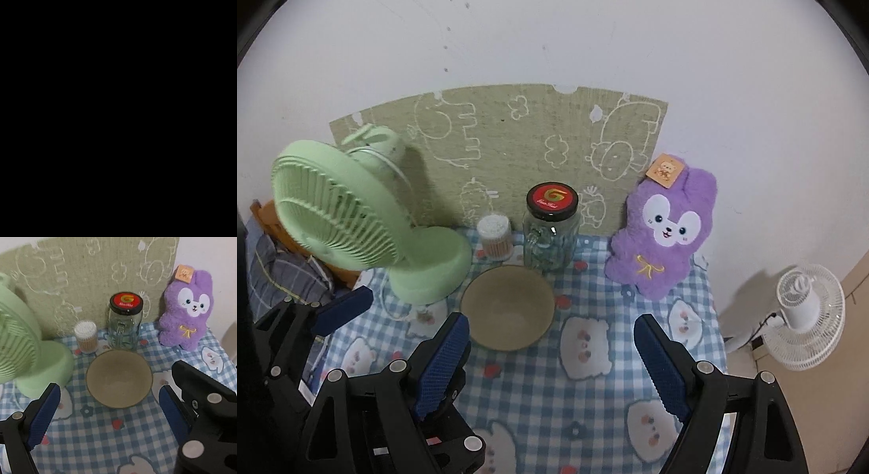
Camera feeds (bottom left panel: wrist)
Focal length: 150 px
How wide does the hand have to open to take the cotton swab tub @ x=85, y=337? Answer: 5.2 cm wide.
What length does the cotton swab tub @ x=85, y=337 have? Answer: Estimated 8.3 cm.
